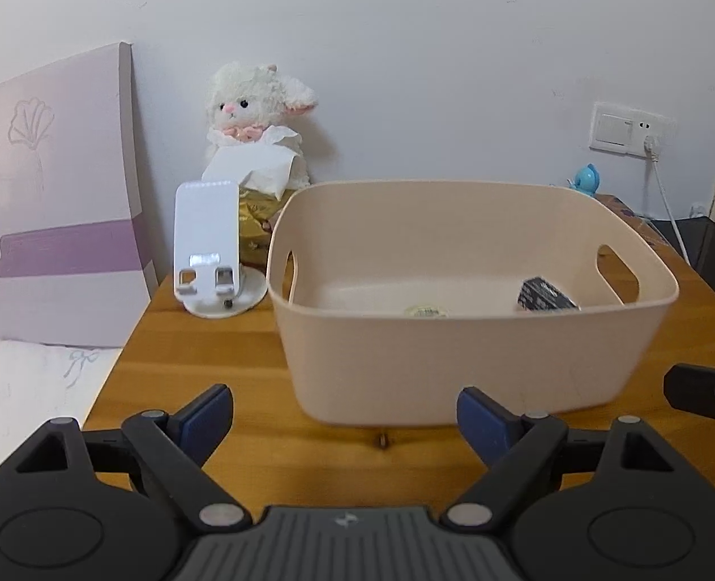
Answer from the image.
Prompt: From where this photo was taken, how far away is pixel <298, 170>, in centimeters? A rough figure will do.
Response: 58 centimeters

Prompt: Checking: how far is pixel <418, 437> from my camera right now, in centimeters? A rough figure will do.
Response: 30 centimeters

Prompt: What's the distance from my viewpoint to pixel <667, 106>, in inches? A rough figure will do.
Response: 23 inches

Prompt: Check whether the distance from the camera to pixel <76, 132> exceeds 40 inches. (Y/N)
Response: N

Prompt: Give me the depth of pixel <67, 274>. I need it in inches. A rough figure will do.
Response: 26 inches

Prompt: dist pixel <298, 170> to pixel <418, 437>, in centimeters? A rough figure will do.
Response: 42 centimeters

